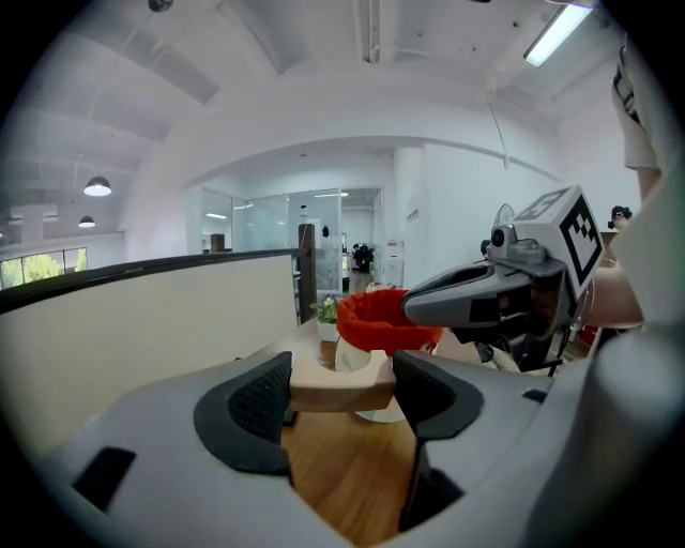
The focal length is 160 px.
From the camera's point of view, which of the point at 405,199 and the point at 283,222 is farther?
the point at 283,222

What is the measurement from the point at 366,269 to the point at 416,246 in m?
2.489

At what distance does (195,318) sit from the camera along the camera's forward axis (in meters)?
0.385

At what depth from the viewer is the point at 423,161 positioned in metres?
1.409

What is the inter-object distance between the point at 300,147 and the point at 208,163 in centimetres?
145.2

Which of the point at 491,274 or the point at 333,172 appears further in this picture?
the point at 333,172

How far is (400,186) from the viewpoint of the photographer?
252.5 cm

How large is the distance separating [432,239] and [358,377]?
1.661 meters

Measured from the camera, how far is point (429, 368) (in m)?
0.060

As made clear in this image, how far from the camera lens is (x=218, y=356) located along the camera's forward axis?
1.496 ft

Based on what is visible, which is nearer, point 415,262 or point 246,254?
point 246,254

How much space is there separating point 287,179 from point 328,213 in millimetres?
1260

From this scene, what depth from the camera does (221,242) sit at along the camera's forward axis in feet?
6.257

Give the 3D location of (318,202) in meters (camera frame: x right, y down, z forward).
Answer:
(-0.569, -1.595, 3.449)

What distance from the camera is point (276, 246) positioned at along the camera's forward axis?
147.05 inches

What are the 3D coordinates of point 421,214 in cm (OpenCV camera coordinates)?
(87.0, -66.2, 165.7)

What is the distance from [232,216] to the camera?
131.18 inches

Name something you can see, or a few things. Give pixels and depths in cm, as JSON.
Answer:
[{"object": "container", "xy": [375, 316], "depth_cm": 35.3}]
